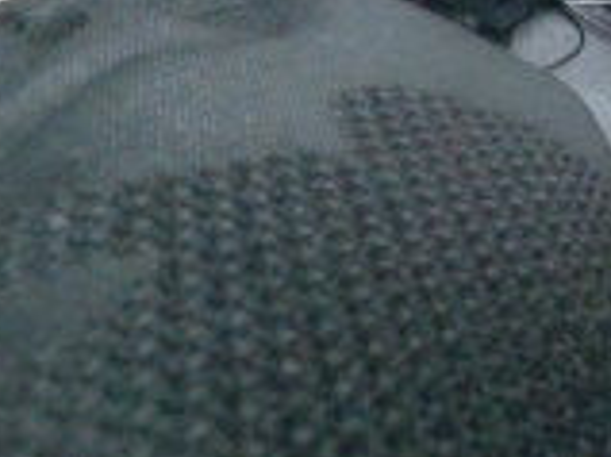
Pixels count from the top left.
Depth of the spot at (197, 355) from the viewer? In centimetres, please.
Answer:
5.9
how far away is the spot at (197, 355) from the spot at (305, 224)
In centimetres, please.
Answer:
1.2
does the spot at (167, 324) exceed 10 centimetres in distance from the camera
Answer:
nope
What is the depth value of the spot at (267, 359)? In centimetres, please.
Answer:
5.9
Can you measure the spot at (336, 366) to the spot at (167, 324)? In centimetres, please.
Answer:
1.2
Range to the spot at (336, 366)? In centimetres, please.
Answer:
5.9
